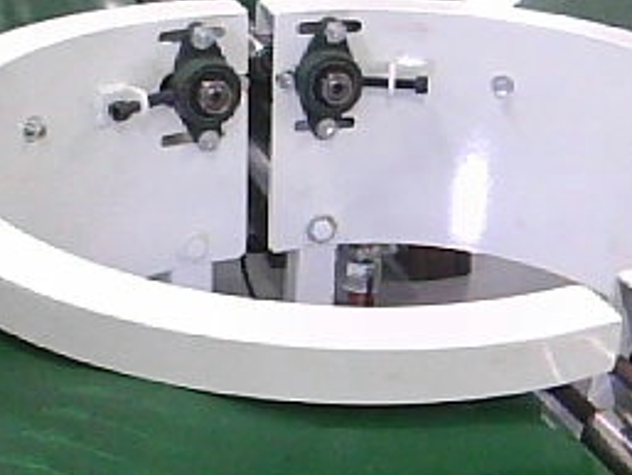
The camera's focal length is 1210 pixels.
Input: Say which is more distant from the camera: the spot at pixel (478,321) or the spot at pixel (438,247).
Output: spot at pixel (438,247)
Input: Camera-wise, the spot at pixel (180,205) or the spot at pixel (379,372), which is closer?
Output: spot at pixel (379,372)
Input: distance from camera to the spot at pixel (375,441), in cm? Leave out the unit.
Output: 55.8
Input: How much distance separates the camera from the spot at pixel (598,28), in cm? Leave out the unit.
Output: 105.0
